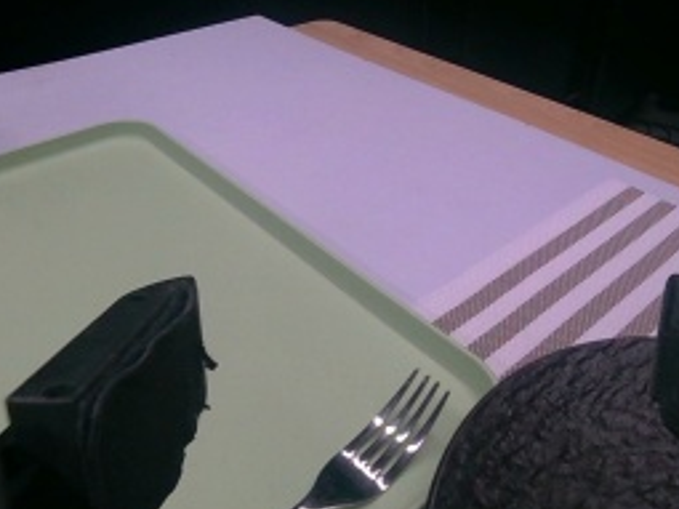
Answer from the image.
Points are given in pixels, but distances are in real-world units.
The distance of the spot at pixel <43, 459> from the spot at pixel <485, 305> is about 262 mm.
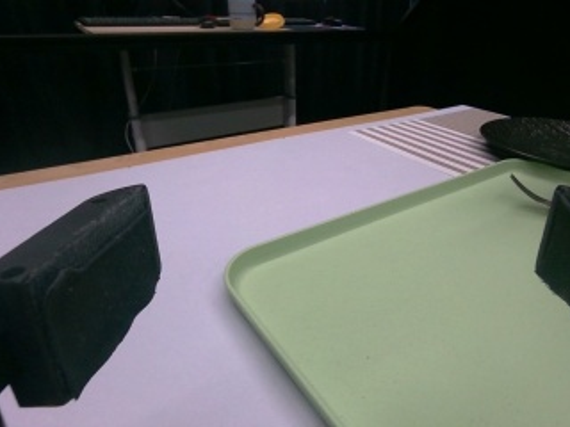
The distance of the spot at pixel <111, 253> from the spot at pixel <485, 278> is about 253 mm.
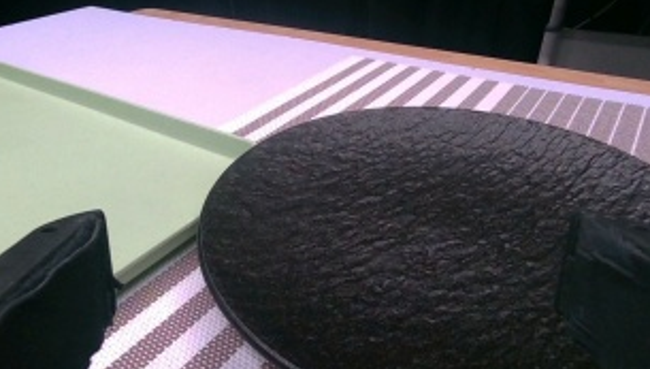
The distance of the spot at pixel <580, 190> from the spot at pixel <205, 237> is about 174 mm.
